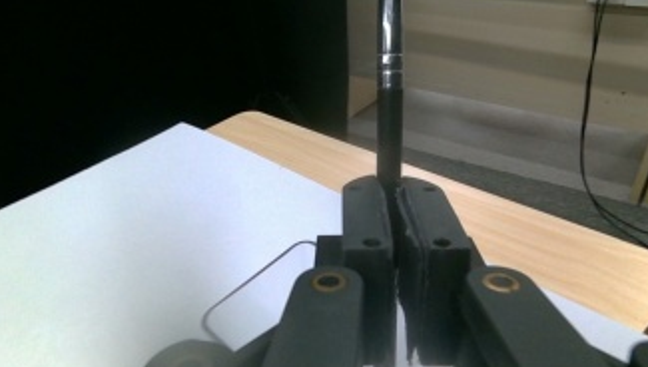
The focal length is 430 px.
A straight line from the surface at <497, 102> to the surface at <579, 132> would be 0.32 metres long.
The estimated depth of the surface at <34, 340> from the camera is 0.31 metres.
The surface at <579, 132> is at a depth of 1.42 metres.
